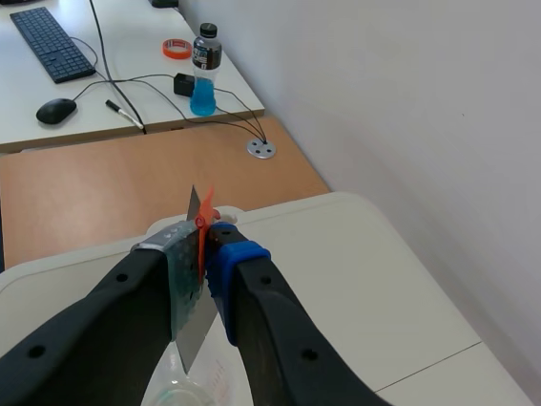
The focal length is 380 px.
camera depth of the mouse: 34.6 inches
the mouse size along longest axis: 3.8 inches
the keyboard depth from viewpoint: 41.7 inches
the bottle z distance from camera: 35.5 inches
